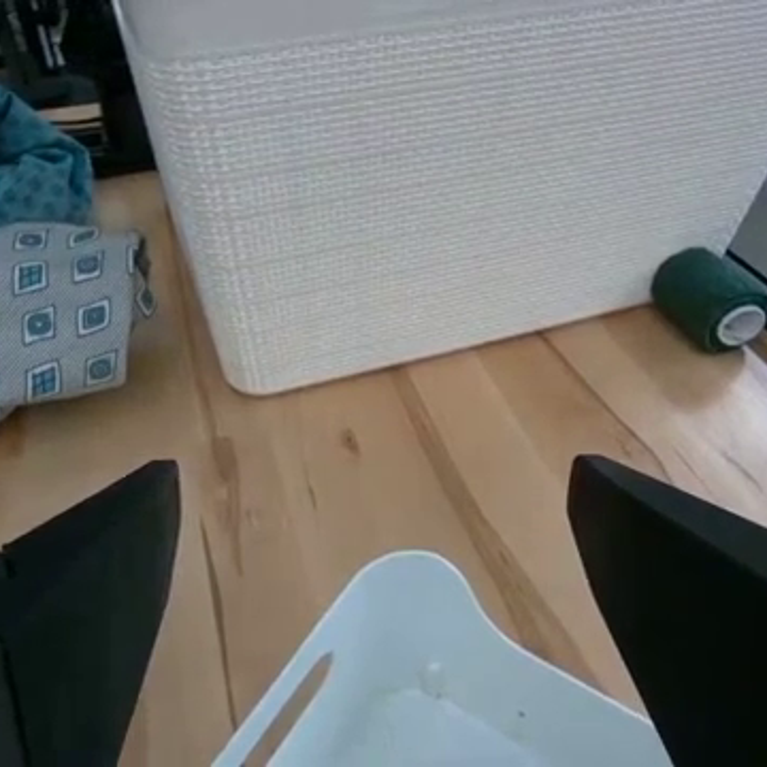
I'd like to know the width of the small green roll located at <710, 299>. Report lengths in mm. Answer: 47
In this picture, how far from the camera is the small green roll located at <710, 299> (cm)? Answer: 40.4
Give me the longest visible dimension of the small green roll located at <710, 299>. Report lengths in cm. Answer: 6.7
